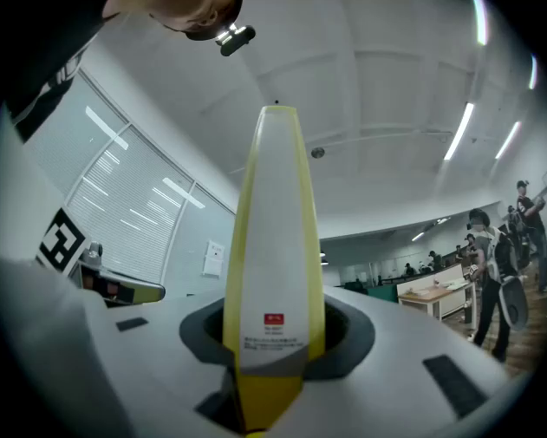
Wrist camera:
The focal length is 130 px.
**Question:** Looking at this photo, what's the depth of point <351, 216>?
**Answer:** About 2777 mm.

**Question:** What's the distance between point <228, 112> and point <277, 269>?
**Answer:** About 2583 mm.

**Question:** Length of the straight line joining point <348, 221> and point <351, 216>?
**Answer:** About 149 mm.

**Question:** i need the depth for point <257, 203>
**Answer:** About 84 mm.

